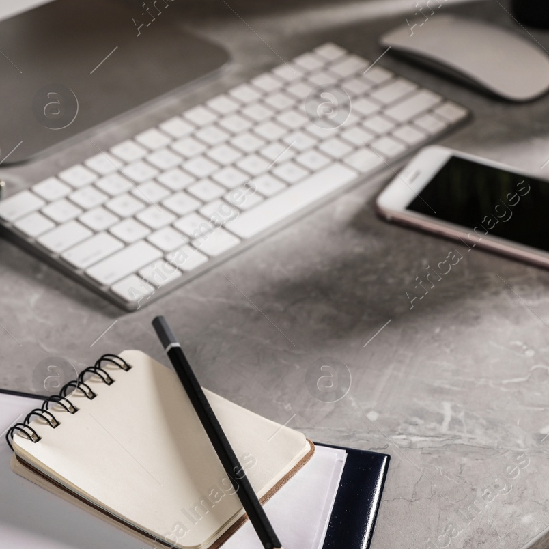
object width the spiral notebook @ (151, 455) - 6cm
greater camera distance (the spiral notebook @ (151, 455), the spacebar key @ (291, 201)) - The spacebar key
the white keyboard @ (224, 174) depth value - 73cm
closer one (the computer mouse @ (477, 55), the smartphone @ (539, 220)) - The smartphone
